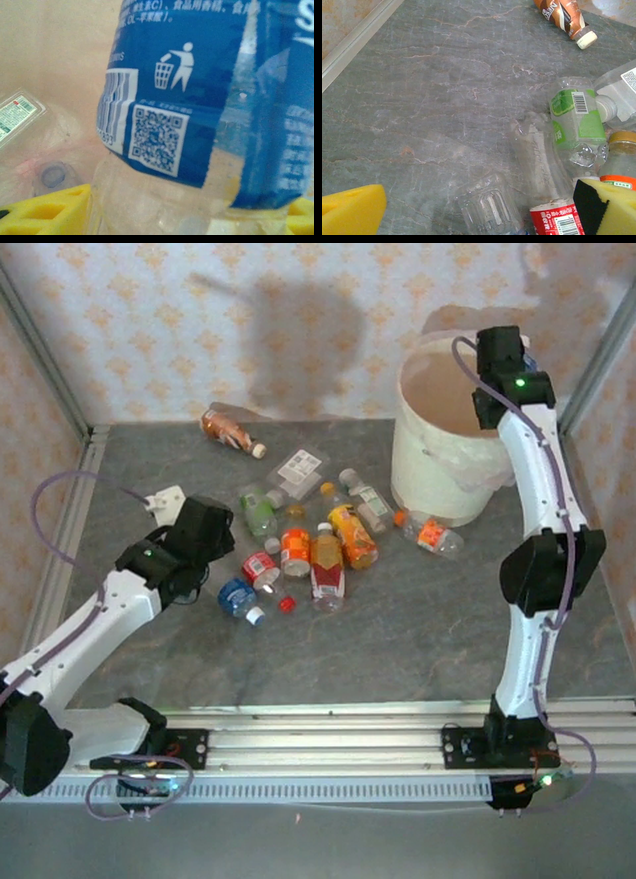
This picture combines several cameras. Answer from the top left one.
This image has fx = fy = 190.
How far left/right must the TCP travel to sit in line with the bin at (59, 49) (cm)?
left by 9.6 cm
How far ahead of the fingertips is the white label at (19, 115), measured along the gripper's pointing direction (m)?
~0.167 m
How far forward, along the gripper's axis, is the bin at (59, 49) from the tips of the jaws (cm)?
~12.3 cm
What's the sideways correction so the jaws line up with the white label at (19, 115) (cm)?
left by 19.2 cm
